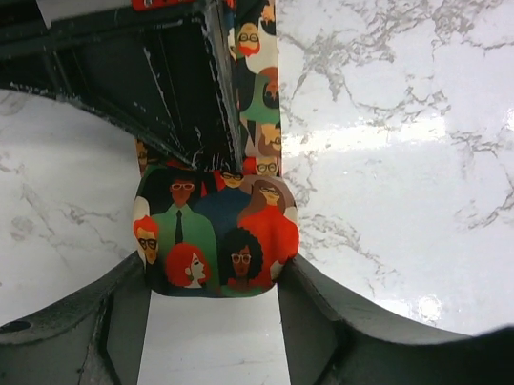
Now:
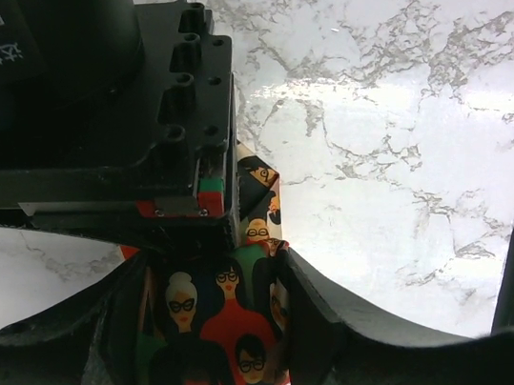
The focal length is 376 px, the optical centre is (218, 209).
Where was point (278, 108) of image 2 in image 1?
[303, 81]
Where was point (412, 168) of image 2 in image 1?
[442, 112]
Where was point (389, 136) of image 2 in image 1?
[411, 87]
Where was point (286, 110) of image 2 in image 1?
[310, 82]
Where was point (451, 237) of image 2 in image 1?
[503, 172]
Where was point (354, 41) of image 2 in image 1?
[357, 14]
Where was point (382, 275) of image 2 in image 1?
[441, 221]
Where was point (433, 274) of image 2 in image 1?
[495, 213]
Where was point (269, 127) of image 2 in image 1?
[297, 99]
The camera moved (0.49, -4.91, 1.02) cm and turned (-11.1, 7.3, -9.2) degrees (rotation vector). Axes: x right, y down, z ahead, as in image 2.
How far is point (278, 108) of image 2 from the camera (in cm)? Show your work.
Match in image 1: (303, 81)
Lens distortion: small
Corrected for the turn = (303, 81) rotated by (11.1, -7.3, 9.2) degrees = (285, 11)
Shift in y = 11 − 108 = -97 px
Pixels from centre = 11 − 209 = -198 px
Depth = (focal length × move down − pixels from centre × move ahead) / shift = (376 × (-4.91) − (-198) × 1.02) / (-97) = (-1846.16 − (-201.96)) / (-97) = -1644.2 / (-97) = 17.0 cm
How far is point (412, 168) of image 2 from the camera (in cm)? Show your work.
Match in image 1: (442, 112)
Lens distortion: small
Corrected for the turn = (442, 112) rotated by (11.1, -7.3, 9.2) degrees = (410, 74)
Shift in y = 74 − 168 = -94 px
Pixels from centre = 74 − 209 = -135 px
Depth = (focal length × move down − pixels from centre × move ahead) / shift = (376 × (-4.91) − (-135) × 1.02) / (-94) = (-1846.16 − (-137.7)) / (-94) = -1708.46 / (-94) = 18.2 cm
